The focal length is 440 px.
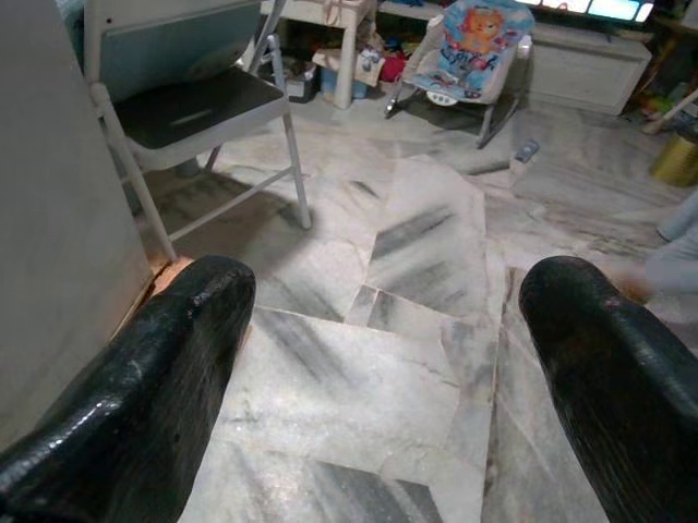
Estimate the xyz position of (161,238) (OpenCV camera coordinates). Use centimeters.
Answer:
(-36.7, -4.0, 86.2)

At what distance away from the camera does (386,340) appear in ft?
3.269

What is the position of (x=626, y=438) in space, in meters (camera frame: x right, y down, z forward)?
(0.042, 0.027, 0.067)

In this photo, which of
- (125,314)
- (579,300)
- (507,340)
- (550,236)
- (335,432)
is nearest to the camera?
(579,300)

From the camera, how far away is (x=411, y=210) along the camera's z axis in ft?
4.358

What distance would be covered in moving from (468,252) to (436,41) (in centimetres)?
97.9

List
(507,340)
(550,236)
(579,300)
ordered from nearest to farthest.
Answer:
(579,300) < (507,340) < (550,236)

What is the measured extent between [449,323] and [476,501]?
0.389m

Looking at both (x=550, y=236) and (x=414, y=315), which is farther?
(x=550, y=236)

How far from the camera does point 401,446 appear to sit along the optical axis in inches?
32.95

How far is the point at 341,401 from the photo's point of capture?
2.896ft

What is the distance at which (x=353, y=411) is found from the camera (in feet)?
2.866

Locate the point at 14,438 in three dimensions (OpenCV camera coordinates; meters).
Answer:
(-0.385, 0.207, 0.506)

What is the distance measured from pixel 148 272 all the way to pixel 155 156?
20.5 cm

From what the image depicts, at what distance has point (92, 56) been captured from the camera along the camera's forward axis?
0.644 meters

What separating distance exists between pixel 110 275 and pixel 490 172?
125.7 centimetres

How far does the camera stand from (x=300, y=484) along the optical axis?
2.530ft

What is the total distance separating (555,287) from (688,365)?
2.8 cm

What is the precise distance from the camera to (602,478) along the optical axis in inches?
2.88

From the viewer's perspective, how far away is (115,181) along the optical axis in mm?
630

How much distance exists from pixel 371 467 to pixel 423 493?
102 millimetres

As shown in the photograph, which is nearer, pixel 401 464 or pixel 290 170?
pixel 401 464

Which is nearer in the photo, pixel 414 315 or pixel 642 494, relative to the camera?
pixel 642 494
